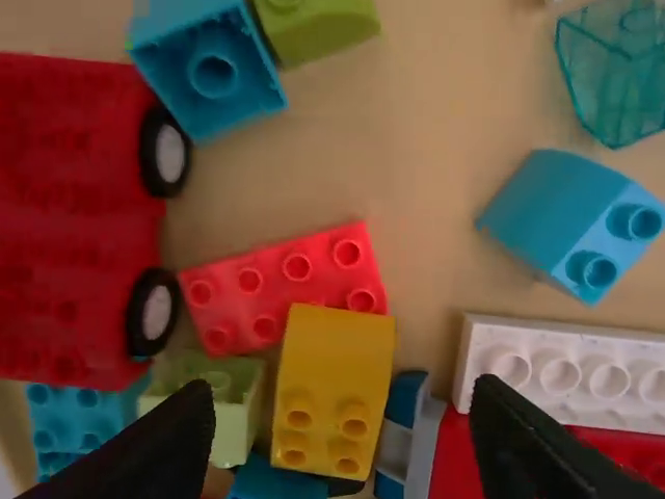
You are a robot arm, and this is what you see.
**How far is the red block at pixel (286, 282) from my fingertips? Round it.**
5 cm

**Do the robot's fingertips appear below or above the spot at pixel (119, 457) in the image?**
above

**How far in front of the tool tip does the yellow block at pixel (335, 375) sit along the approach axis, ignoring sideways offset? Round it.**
2 cm

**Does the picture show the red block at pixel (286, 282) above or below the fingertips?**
above

